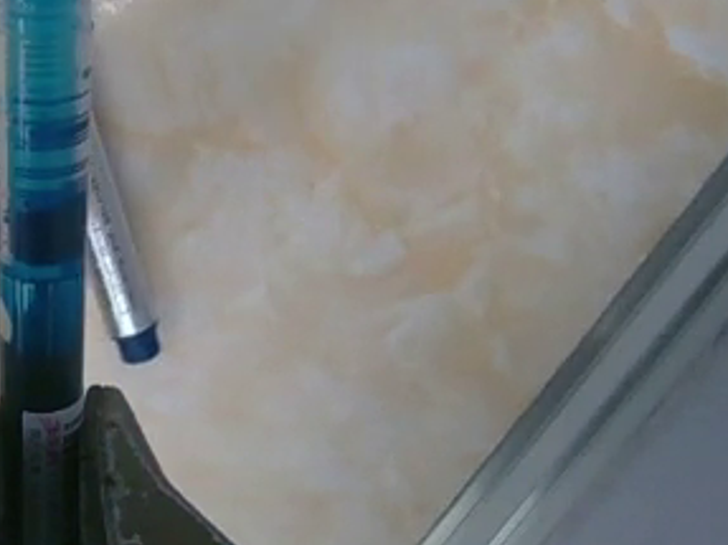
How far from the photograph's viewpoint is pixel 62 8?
0.099m

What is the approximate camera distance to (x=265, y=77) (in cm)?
22.1

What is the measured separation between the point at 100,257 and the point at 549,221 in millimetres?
98

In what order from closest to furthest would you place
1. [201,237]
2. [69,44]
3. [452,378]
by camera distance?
[69,44], [201,237], [452,378]

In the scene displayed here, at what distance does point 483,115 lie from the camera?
23.9 cm

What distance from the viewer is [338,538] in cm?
26.5

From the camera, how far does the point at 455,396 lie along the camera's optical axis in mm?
261

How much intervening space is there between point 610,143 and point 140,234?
0.101 metres

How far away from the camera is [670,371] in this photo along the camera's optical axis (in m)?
0.271

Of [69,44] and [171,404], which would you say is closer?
[69,44]

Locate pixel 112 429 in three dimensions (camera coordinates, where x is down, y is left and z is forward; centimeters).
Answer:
(1.8, 2.8, 12.0)

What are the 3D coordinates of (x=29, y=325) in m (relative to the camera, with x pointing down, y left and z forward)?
(0.006, 0.035, 0.112)

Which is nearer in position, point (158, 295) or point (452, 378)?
point (158, 295)

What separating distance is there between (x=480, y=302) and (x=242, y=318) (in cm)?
5.3

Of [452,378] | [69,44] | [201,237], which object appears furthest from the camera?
[452,378]

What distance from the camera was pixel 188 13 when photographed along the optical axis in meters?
0.211

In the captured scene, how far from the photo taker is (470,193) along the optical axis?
0.244 metres

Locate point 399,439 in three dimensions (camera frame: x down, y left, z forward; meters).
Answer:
(0.038, -0.007, 0.261)

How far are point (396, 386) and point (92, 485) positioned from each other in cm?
15.4

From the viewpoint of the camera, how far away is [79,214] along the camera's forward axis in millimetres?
111

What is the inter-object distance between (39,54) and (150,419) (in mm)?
150

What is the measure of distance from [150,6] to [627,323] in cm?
13.0
